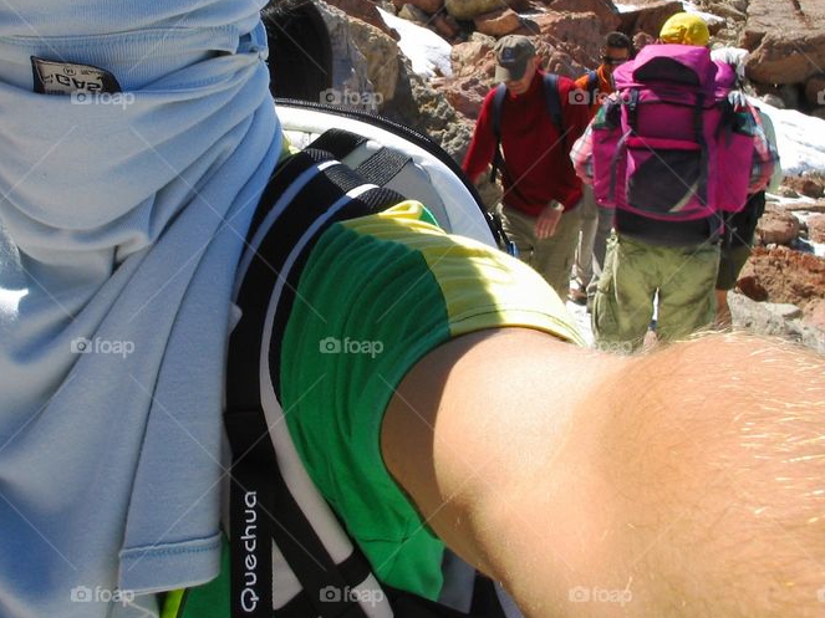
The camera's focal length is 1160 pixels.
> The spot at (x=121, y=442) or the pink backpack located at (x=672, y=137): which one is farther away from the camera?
The pink backpack located at (x=672, y=137), I'd say.
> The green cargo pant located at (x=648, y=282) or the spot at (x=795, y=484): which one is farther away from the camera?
The green cargo pant located at (x=648, y=282), I'd say.
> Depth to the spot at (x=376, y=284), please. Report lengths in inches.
77 inches.
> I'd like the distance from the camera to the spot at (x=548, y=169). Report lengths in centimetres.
Roughly 507 centimetres from the viewpoint.
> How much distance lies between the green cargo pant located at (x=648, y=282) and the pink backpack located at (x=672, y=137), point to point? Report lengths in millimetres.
Around 621 millimetres, point to point.
